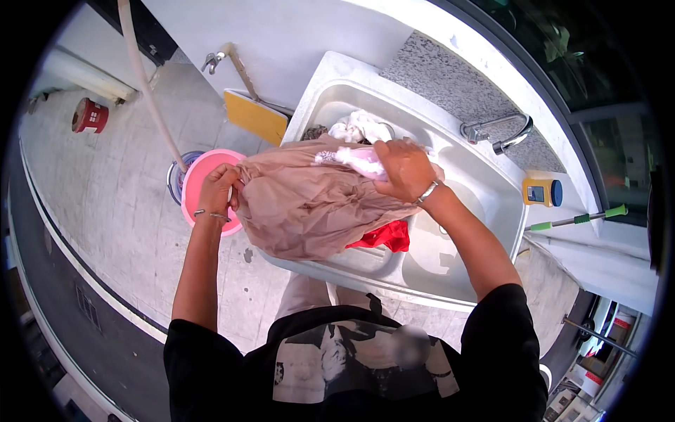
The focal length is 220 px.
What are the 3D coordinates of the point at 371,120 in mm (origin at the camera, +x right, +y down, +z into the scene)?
(87, -248, 492)

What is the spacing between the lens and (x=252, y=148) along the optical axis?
45.12 inches

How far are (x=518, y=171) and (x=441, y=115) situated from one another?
1.258 ft

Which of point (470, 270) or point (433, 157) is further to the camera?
point (433, 157)

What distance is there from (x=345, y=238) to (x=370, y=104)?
0.362 meters

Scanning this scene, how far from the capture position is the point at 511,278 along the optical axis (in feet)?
0.828

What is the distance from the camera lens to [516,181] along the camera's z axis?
0.558 metres

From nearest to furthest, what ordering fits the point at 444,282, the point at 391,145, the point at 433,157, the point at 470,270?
the point at 470,270, the point at 391,145, the point at 433,157, the point at 444,282

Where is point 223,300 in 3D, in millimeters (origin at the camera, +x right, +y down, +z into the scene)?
(-786, 550, 1273)

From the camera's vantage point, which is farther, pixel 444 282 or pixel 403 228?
pixel 444 282

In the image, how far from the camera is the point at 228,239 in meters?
1.207

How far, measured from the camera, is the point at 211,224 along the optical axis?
11.94 inches

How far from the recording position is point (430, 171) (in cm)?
32.1

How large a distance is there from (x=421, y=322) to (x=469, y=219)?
1.551 meters

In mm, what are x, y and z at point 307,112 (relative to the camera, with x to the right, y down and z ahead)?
(-68, -247, 447)

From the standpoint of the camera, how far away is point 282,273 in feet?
4.262

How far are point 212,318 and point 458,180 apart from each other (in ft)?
2.832

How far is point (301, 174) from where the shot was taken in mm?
411

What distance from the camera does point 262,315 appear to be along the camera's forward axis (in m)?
1.320

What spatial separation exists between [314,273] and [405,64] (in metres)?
0.519

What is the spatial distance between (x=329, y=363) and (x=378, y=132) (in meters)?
0.485

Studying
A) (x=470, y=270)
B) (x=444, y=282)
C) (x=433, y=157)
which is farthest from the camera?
(x=444, y=282)
